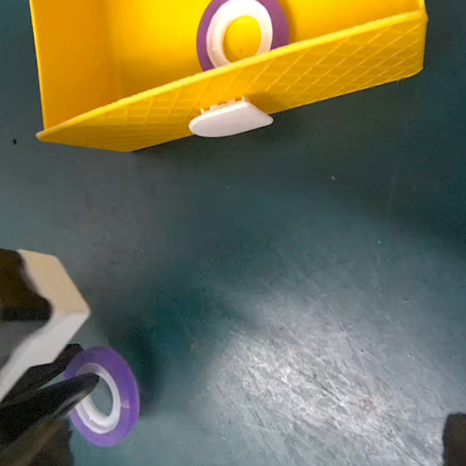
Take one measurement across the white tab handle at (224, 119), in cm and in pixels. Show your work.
True span ≈ 3.6 cm
Endpoints: (190, 129), (261, 110)
Span in the image = sqrt((261 - 190)^2 + (129 - 110)^2) = 73 px
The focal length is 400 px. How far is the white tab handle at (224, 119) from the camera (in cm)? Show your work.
Depth = focal length * true span / span in the image = 400 * 3.6 / 73 = 19.7 cm
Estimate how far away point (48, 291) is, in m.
0.148
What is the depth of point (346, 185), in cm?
20.8
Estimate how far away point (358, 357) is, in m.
0.204
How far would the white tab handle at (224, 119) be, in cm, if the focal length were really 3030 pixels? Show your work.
Depth = focal length * true span / span in the image = 3030 * 3.6 / 73 = 149.4 cm
